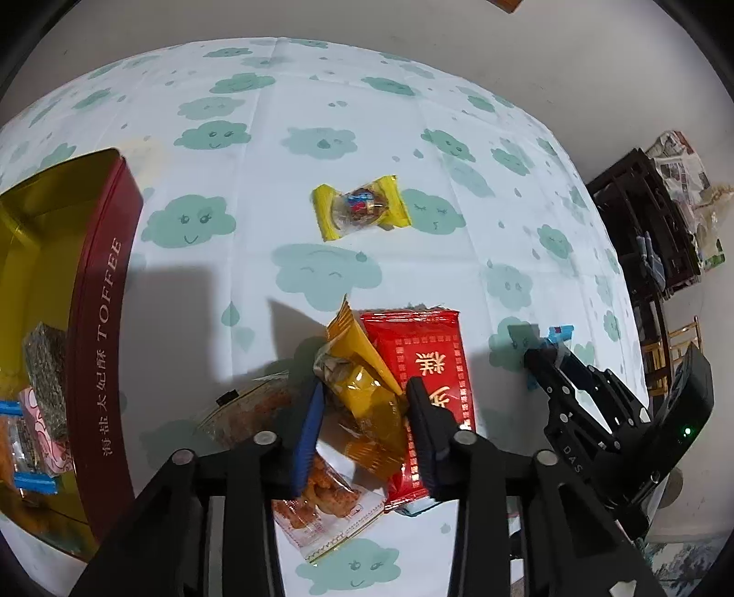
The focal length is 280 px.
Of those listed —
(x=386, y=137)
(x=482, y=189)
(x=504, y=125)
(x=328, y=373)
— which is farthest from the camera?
(x=504, y=125)

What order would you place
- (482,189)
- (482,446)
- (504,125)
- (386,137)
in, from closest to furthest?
1. (482,446)
2. (386,137)
3. (482,189)
4. (504,125)

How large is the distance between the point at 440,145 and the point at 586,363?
0.28 m

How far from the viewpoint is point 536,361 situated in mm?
188

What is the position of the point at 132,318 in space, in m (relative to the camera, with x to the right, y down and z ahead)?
(-0.139, 0.003, 0.126)

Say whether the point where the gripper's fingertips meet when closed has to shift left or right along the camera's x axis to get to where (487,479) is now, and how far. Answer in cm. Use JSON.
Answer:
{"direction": "right", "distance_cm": 3.2}

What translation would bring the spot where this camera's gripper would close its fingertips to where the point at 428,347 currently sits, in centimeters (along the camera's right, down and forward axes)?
(3.4, -1.6, 1.7)

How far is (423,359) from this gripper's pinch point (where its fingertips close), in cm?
3.5

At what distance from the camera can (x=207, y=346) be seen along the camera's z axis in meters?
0.14

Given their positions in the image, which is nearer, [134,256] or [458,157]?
[134,256]

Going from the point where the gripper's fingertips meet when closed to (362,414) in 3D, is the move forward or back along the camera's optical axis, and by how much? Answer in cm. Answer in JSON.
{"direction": "back", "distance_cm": 2.3}

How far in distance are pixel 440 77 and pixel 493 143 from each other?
17.5 cm

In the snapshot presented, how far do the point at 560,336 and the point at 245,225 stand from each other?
243mm

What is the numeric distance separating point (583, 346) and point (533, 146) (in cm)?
33.7

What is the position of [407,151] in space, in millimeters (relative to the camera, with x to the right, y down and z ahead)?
(39, -151, 234)

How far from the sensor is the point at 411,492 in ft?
0.40

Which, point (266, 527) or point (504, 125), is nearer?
point (266, 527)

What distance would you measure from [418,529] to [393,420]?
0.340ft

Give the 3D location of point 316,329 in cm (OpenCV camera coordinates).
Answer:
(-2.8, 1.0, 16.1)

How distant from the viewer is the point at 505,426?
182 mm

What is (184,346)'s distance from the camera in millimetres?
134

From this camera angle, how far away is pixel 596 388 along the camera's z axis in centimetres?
17.2

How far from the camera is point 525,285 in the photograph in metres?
0.23

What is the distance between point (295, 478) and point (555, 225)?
37.5 centimetres

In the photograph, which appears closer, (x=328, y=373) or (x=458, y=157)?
(x=328, y=373)

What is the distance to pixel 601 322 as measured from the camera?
27.1 cm

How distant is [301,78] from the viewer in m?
0.23
